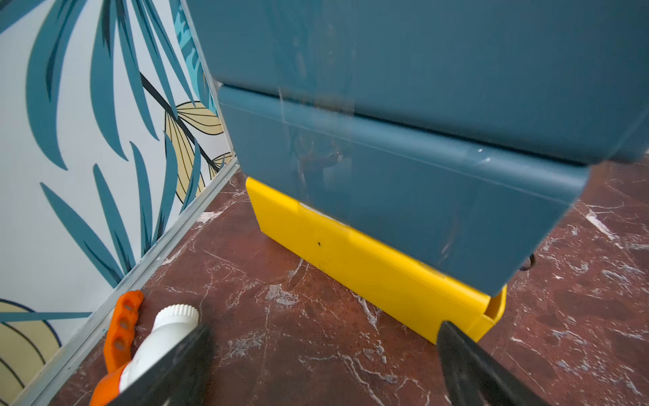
would 3 cm of forward travel leave the gripper short of the drawer at <386, 157>
[1] No
[2] Yes
-> [2] Yes
What's the lateral misalignment of the drawer at <386, 157> relative to the jaws?
[1] 3 cm right
[2] 3 cm left
-> [1] 3 cm right
How much up-down offset separates the drawer at <386, 157> from the TCP's approach line in the tool frame?
[1] 6 cm up
[2] 6 cm down
-> [1] 6 cm up
